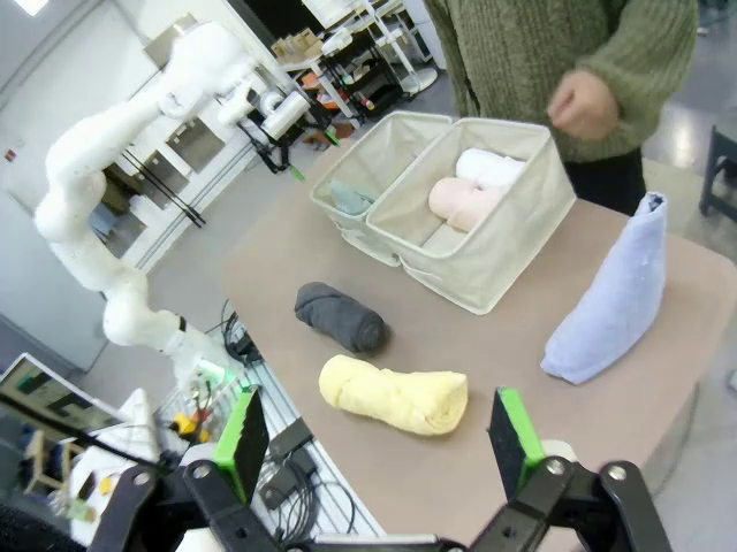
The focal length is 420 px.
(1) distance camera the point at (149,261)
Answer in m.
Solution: 4.16
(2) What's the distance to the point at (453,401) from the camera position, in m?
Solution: 0.51
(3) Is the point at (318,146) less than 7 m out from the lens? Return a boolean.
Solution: true
